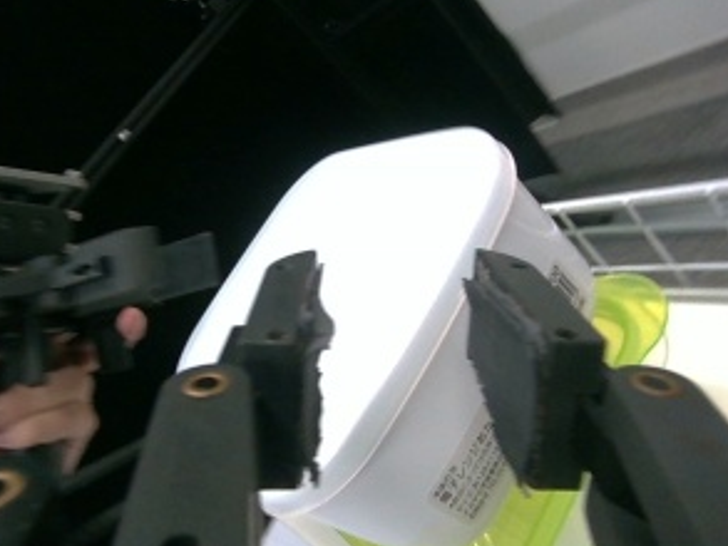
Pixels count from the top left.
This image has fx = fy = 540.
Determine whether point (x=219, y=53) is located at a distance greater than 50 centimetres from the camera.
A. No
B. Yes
B

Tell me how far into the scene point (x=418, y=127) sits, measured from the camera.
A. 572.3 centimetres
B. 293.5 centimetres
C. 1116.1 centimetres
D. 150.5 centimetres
D

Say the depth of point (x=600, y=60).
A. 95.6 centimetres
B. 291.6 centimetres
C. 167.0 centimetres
C

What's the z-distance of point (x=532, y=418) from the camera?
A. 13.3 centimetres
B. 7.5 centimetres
B

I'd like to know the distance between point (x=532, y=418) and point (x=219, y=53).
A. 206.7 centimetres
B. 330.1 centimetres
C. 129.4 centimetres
C

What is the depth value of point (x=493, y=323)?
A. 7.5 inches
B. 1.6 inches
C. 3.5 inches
C

